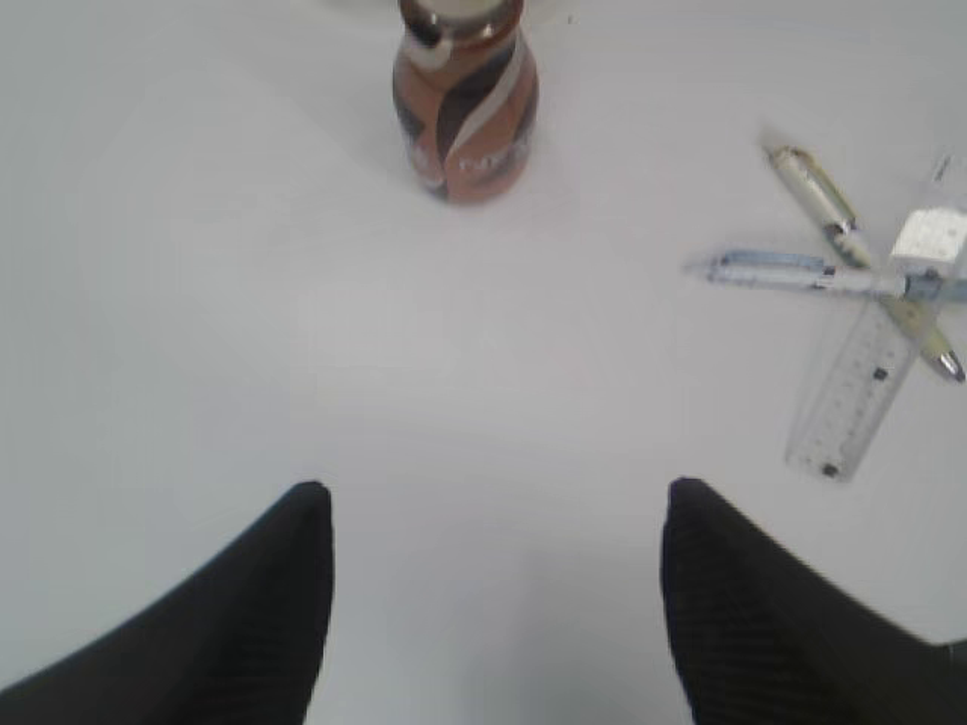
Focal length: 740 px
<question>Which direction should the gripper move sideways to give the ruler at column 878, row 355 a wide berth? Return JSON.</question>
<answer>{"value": "left"}</answer>
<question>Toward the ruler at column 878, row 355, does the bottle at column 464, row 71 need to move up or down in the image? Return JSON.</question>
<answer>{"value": "down"}</answer>
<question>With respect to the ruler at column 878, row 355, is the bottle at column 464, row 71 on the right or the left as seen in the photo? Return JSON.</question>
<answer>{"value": "left"}</answer>
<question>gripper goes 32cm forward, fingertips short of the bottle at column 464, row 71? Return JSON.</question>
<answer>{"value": false}</answer>
